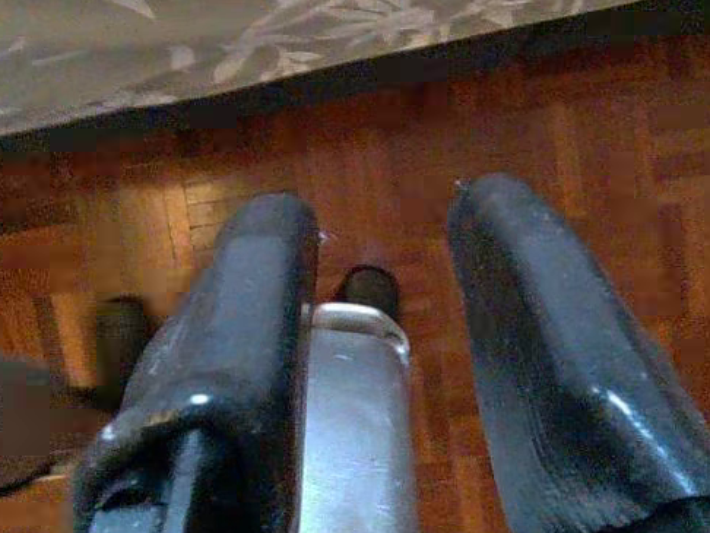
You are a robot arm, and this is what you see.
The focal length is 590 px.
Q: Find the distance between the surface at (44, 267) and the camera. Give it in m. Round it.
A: Roughly 0.71m from the viewpoint.
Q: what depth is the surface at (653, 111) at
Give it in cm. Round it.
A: Depth: 64cm.
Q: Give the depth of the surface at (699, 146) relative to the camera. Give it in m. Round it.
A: That's 0.64m.
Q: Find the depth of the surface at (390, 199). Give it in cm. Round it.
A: 67cm.
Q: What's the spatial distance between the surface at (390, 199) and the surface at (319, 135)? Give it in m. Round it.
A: About 0.11m.
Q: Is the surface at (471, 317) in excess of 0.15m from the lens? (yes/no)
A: no
